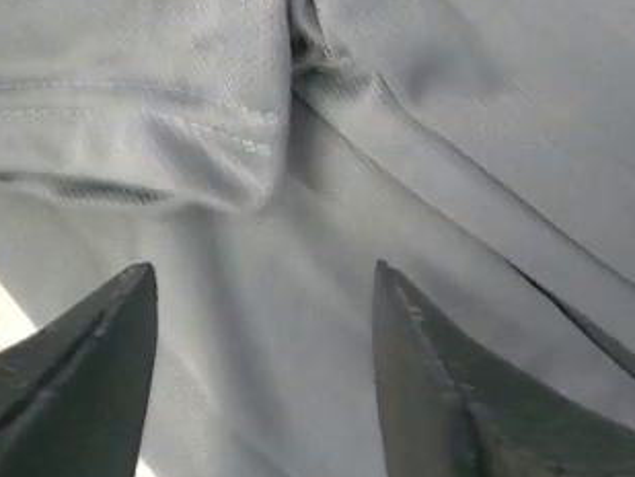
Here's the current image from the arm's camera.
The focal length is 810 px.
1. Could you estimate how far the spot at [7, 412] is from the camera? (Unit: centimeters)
Roughly 8.2 centimeters from the viewpoint.
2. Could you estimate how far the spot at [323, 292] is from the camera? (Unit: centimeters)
Roughly 19.6 centimeters from the viewpoint.
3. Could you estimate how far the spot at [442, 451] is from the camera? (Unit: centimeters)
Roughly 8.0 centimeters from the viewpoint.
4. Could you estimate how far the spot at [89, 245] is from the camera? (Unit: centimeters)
Roughly 21.0 centimeters from the viewpoint.
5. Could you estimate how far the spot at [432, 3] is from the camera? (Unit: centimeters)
Roughly 16.8 centimeters from the viewpoint.
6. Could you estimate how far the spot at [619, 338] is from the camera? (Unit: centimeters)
Roughly 18.0 centimeters from the viewpoint.
